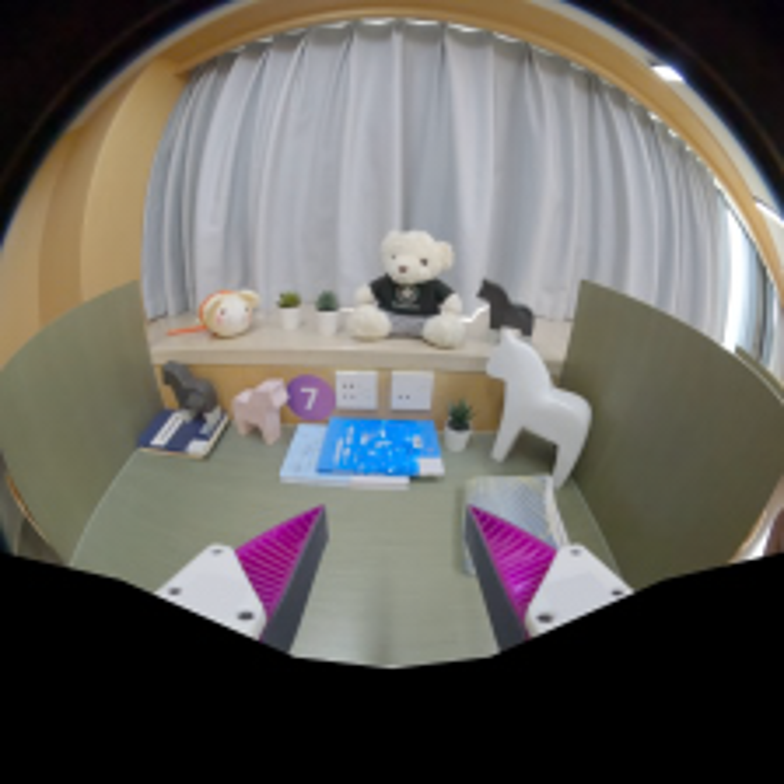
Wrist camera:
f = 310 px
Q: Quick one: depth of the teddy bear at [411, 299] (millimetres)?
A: ~645 mm
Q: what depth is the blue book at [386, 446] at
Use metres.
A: ~0.618 m
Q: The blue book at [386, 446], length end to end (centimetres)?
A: ~23.6 cm
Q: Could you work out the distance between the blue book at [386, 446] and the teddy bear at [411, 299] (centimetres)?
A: ~31.7 cm
